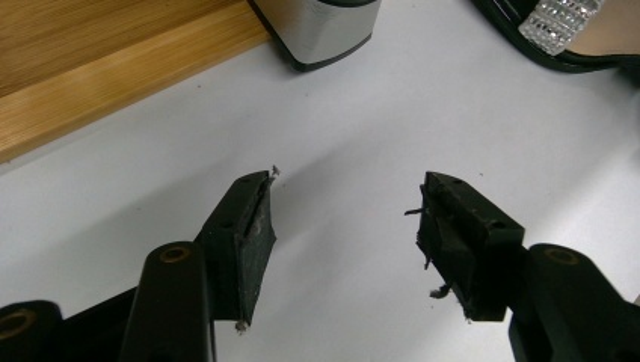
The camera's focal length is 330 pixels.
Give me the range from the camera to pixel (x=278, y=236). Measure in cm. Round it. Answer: About 16 cm from the camera.
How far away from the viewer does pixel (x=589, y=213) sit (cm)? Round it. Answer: Looks like 21 cm.
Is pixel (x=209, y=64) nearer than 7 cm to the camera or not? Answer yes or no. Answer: no
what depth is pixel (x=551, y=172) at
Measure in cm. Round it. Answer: That's 21 cm.
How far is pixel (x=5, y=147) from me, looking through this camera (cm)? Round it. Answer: The depth is 13 cm.
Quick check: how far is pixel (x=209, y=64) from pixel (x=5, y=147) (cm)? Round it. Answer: My estimate is 9 cm.
